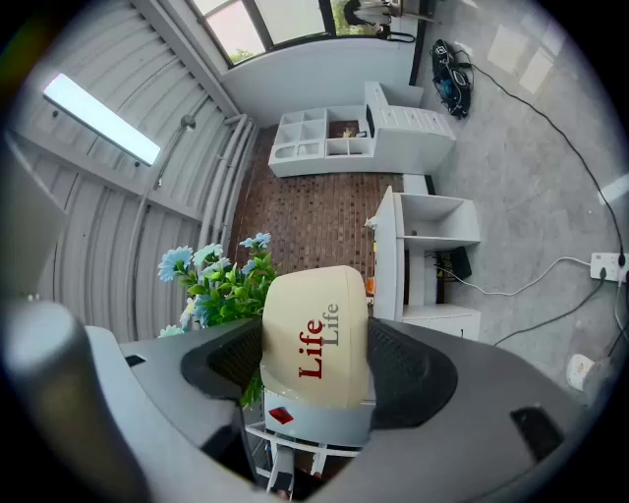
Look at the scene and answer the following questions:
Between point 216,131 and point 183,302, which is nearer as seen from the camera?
point 183,302

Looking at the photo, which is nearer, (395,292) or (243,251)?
(395,292)

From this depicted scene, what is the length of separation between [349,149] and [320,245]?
42.58 inches

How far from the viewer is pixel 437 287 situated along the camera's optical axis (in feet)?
4.02

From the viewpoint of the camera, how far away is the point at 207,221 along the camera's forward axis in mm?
1454

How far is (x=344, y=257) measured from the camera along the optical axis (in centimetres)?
153.2

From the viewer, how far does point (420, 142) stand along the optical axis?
1.02 m

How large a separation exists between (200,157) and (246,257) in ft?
5.11

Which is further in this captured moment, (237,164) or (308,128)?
(237,164)

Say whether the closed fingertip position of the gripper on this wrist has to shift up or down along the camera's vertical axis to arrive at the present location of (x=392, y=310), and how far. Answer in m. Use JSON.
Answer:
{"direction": "down", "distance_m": 0.320}

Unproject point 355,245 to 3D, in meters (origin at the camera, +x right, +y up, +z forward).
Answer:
(0.421, 0.037, 1.533)

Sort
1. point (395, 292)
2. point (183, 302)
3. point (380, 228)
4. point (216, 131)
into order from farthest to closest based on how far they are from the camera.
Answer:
point (216, 131), point (183, 302), point (380, 228), point (395, 292)

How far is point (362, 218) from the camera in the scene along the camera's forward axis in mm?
1569

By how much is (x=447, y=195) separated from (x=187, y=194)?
116.72 inches

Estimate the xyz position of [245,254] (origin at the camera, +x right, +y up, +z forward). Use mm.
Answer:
(-881, -80, 1767)

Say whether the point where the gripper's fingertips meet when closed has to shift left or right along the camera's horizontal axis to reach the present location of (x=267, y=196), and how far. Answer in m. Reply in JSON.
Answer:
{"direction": "left", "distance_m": 0.620}

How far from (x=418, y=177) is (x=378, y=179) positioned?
1.605 ft

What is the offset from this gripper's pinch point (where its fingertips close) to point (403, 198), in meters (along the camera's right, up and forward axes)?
(0.661, 0.422, 0.874)

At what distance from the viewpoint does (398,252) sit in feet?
2.91

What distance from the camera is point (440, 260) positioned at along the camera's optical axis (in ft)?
4.05

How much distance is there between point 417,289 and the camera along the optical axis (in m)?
1.19

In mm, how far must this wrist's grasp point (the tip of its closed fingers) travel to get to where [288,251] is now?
1583

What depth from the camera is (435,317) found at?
763 millimetres

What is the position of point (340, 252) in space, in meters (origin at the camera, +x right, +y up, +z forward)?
(0.267, -0.046, 1.549)

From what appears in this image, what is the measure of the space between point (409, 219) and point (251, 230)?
1.82 metres

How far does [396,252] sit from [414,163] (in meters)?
1.22

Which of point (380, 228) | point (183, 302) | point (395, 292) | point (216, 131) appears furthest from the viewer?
point (216, 131)
